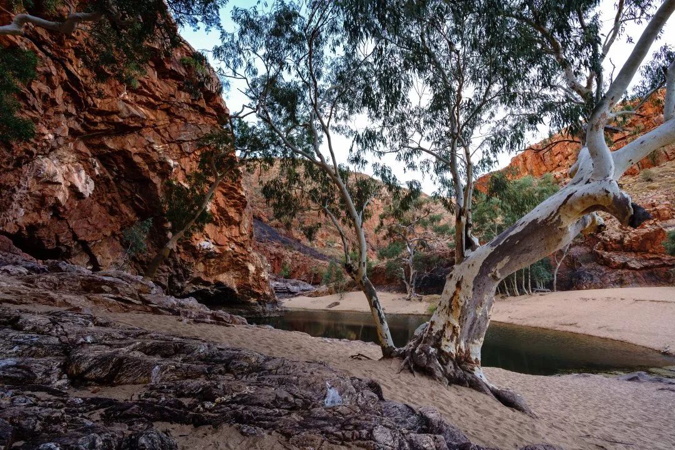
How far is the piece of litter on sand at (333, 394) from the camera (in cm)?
314.1
